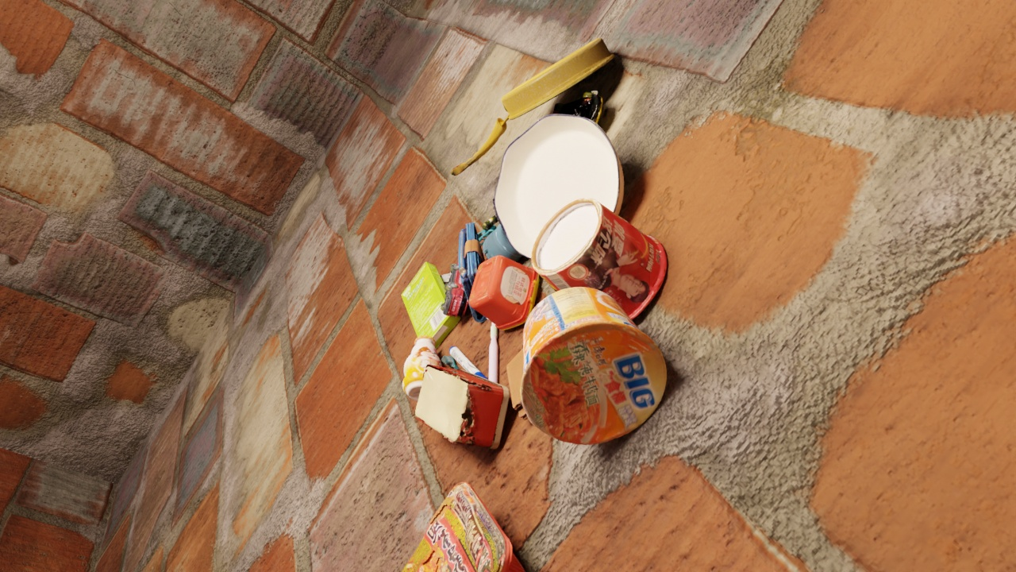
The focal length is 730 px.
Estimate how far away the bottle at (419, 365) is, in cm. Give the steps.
Edges: (434, 343), (403, 389)
Actual size ≈ 9.0 cm
Size in pixels = √((434 - 403)² + (389 - 343)²) = 55 px
Depth = focal length · actual size / size in pixels = 730 · 9.0 / 55 = 119.5 cm
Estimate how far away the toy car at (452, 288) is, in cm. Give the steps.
Edges: (454, 266), (455, 316)
Actual size ≈ 8.3 cm
Size in pixels = √((455 - 454)² + (316 - 266)²) = 50 px
Depth = focal length · actual size / size in pixels = 730 · 8.3 / 50 = 121.2 cm
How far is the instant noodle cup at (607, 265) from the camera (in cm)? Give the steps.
Edges: (544, 225), (655, 296)
Actual size ≈ 15.7 cm
Size in pixels = √((655 - 544)² + (296 - 225)²) = 132 px
Depth = focal length · actual size / size in pixels = 730 · 15.7 / 132 = 86.8 cm
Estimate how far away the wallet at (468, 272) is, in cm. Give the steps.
Edges: (471, 222), (475, 321)
Actual size ≈ 15.8 cm
Size in pixels = √((475 - 471)² + (321 - 222)²) = 99 px
Depth = focal length · actual size / size in pixels = 730 · 15.8 / 99 = 116.5 cm
